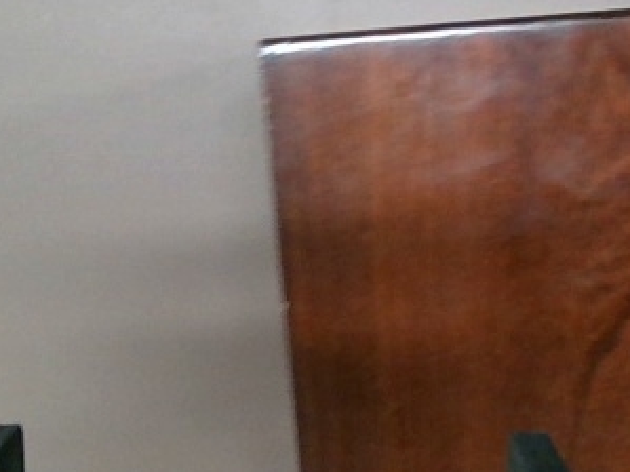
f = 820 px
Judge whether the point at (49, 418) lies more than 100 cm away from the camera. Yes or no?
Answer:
no
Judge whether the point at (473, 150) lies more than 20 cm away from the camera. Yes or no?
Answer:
yes
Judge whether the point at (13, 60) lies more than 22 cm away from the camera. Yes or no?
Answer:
yes
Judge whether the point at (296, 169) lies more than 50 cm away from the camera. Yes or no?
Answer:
no
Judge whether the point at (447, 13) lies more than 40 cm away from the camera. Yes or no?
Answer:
yes
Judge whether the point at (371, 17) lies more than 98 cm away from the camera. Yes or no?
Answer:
no
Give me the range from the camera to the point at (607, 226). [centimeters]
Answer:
34.8 cm
